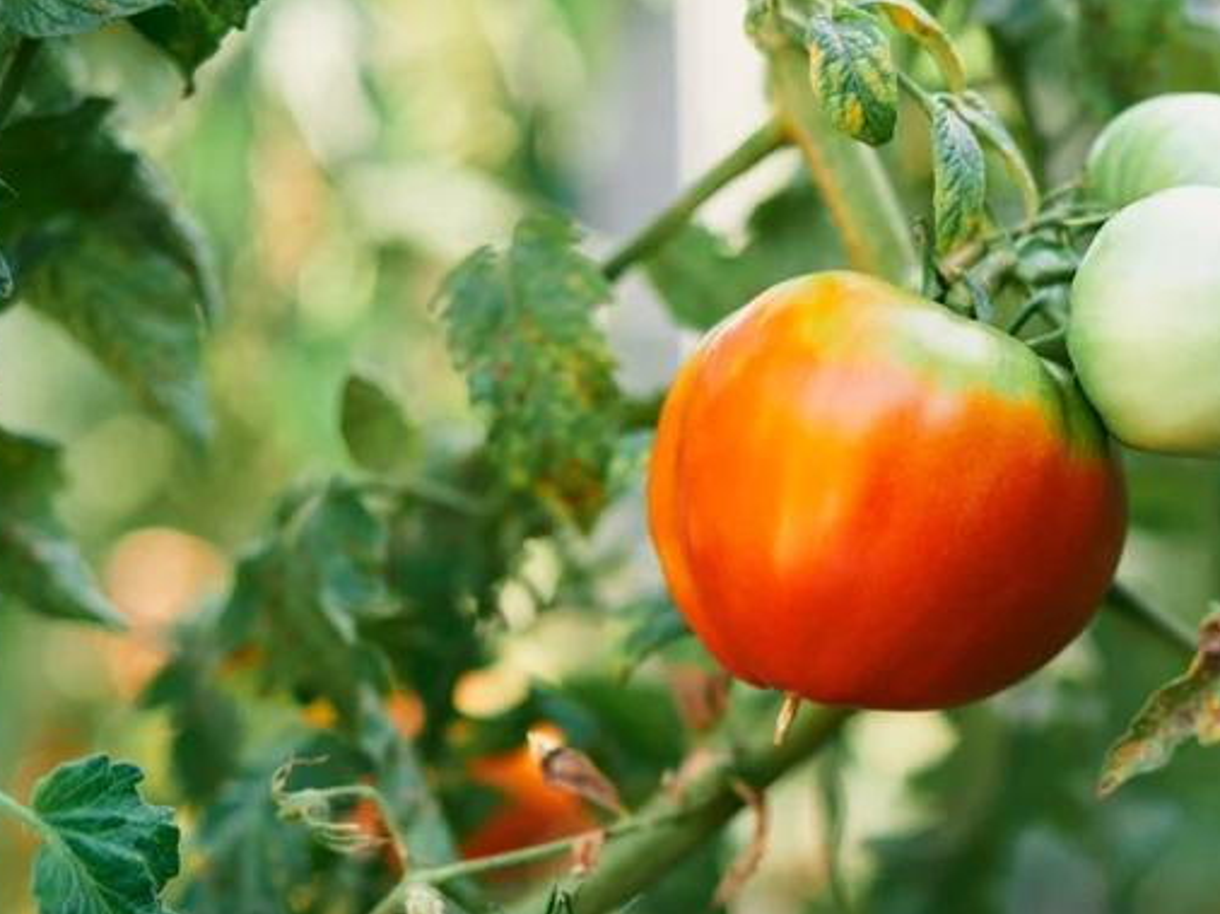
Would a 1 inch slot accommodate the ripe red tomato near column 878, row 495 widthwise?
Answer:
no
